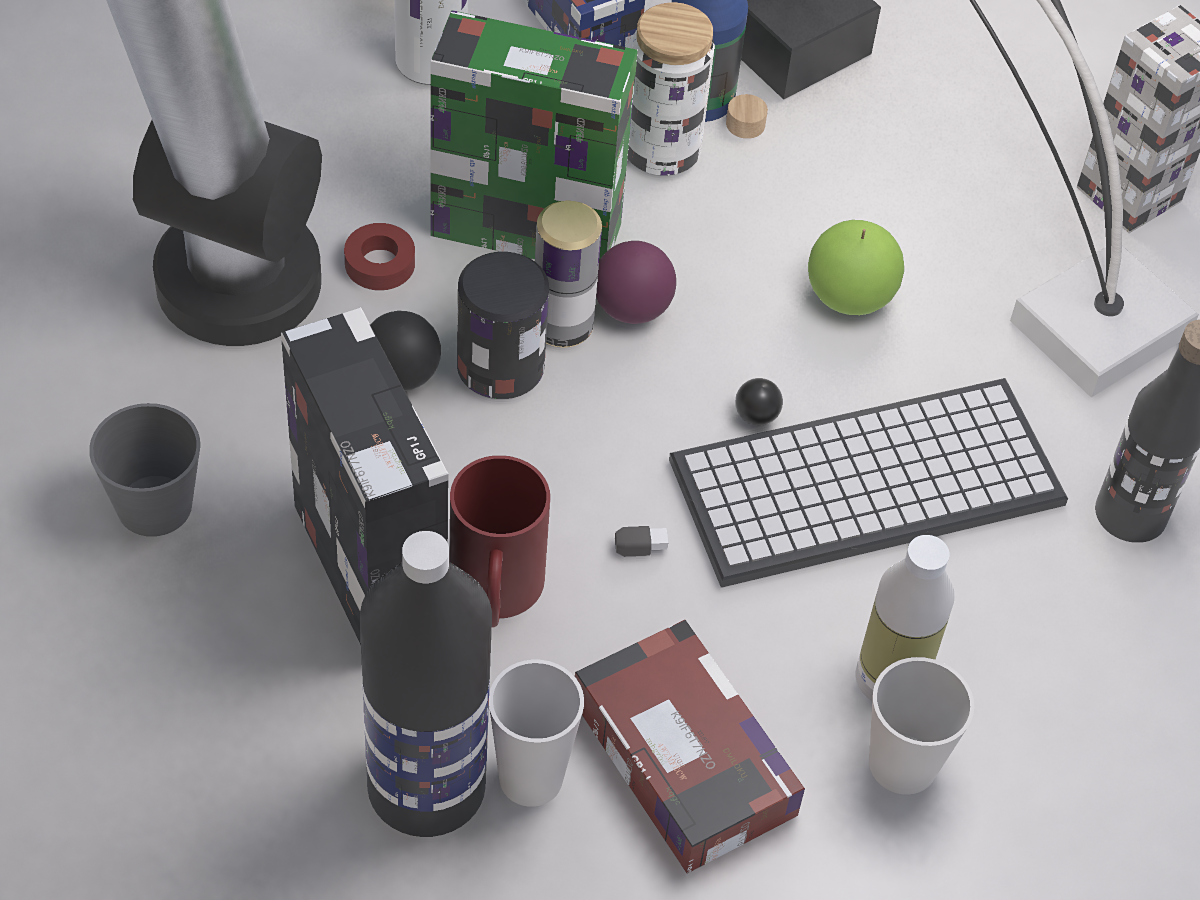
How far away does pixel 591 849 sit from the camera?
175.1cm

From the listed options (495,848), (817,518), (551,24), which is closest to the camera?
(495,848)

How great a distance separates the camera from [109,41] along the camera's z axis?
2215mm

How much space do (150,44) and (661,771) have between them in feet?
2.10

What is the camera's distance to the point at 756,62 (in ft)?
7.30

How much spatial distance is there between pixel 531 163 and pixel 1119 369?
1.730ft

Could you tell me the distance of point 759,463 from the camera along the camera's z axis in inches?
76.74

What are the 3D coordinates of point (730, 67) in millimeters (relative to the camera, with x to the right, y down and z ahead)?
(118, -345, 2153)

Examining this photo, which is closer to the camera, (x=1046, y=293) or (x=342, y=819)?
(x=342, y=819)

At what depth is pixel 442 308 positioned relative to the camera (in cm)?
204.8

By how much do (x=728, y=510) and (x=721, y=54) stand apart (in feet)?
1.49

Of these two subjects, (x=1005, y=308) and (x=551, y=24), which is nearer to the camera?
(x=1005, y=308)

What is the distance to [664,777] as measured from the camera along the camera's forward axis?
1740 mm

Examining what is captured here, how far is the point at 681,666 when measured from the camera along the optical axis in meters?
1.80

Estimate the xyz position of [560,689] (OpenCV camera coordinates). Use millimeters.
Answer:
(-29, 173, 1723)

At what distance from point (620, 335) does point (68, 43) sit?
0.61 metres

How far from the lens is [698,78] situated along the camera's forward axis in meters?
2.06
